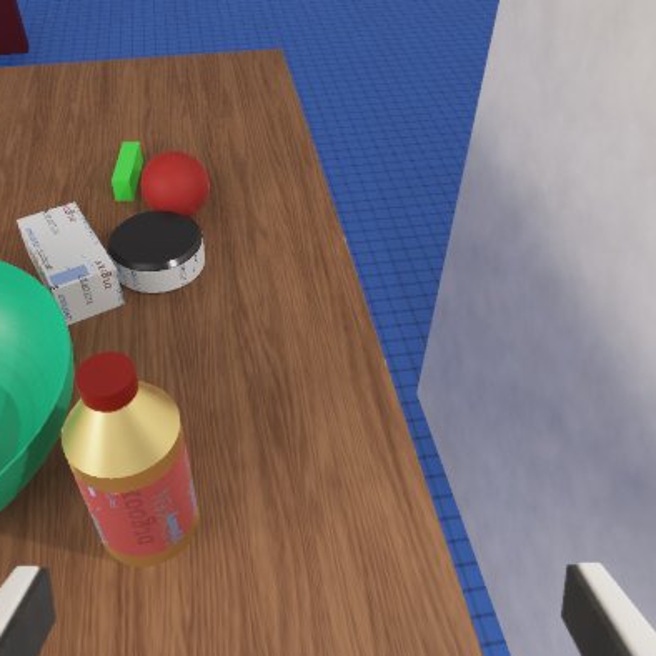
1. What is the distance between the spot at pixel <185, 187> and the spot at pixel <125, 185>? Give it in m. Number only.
0.089
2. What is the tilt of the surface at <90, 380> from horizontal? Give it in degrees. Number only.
0
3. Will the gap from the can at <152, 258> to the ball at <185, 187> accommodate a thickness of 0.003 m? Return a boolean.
True
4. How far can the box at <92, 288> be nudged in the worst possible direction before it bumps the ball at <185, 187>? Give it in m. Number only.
0.063
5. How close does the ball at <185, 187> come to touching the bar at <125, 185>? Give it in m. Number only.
0.022
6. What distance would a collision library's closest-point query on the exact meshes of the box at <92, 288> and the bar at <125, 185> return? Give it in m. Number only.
0.064
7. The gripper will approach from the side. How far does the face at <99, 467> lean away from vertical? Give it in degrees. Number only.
32
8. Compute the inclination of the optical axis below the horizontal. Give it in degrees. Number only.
46
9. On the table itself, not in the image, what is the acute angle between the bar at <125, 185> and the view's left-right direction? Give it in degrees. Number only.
87
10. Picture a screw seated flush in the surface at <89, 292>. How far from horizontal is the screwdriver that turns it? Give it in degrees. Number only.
0
